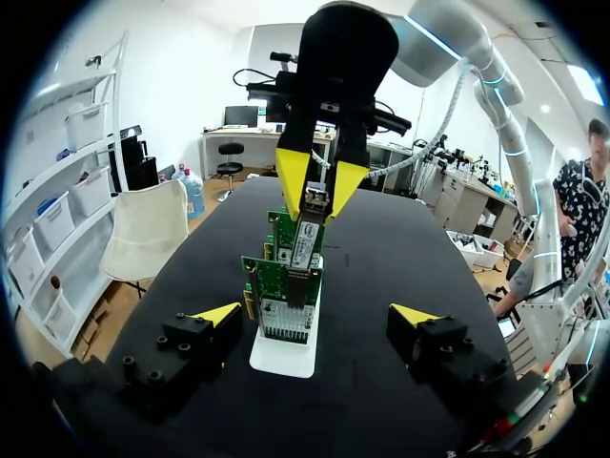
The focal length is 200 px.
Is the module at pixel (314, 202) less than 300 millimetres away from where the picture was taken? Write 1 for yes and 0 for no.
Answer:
1
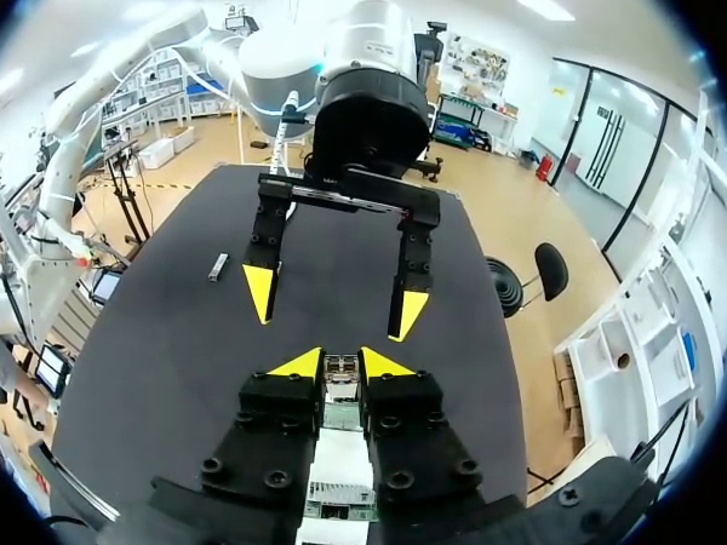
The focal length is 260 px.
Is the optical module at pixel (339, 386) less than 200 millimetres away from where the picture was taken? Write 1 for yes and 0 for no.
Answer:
1
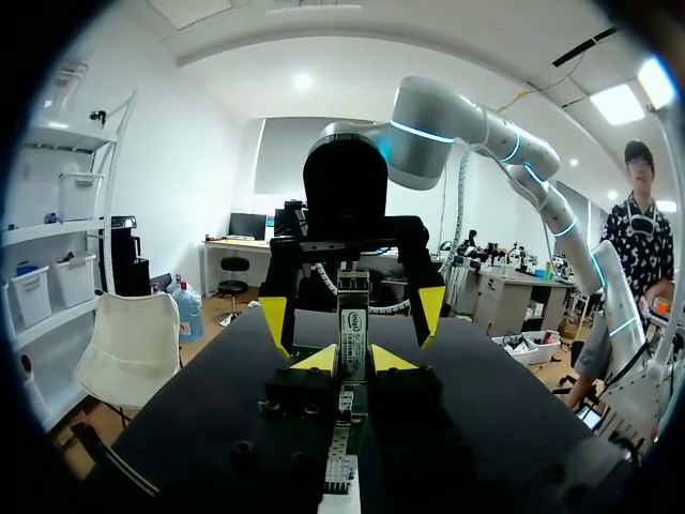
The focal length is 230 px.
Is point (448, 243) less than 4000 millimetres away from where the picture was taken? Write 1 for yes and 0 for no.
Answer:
1
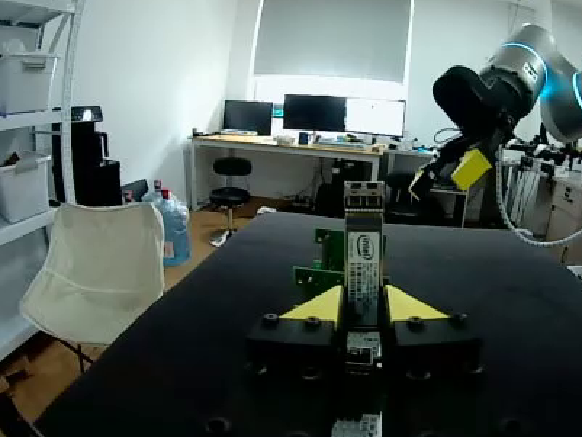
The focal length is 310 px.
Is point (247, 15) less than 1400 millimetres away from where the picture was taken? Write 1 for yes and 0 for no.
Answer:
0
